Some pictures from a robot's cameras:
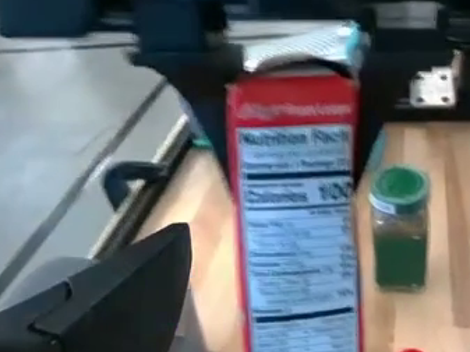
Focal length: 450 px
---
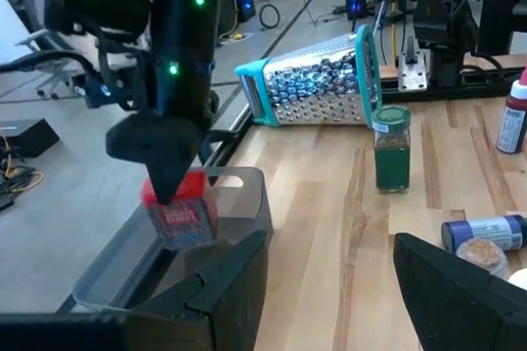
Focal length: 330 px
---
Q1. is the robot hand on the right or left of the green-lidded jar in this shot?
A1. Left

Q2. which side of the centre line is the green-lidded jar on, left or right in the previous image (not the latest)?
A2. Right

